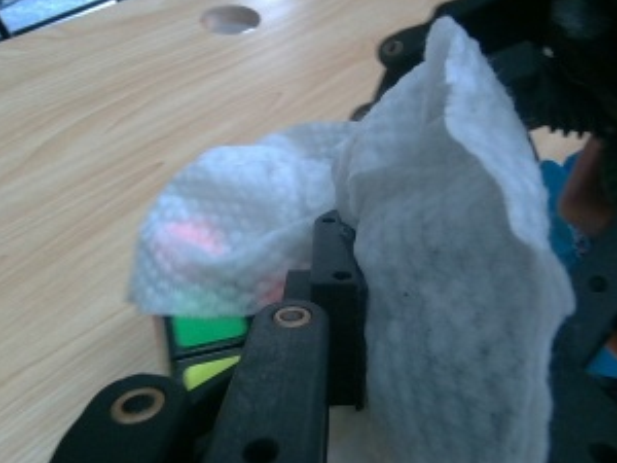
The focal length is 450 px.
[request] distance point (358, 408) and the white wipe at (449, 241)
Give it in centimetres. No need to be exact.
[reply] approx. 4 centimetres
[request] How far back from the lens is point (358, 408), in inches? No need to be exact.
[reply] approx. 3 inches
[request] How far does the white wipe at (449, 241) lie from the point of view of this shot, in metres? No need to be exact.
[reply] approx. 0.06 metres
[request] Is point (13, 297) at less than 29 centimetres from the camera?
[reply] yes
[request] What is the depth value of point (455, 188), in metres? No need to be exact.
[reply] approx. 0.06 metres
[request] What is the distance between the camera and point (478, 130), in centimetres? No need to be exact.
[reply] approx. 6 centimetres
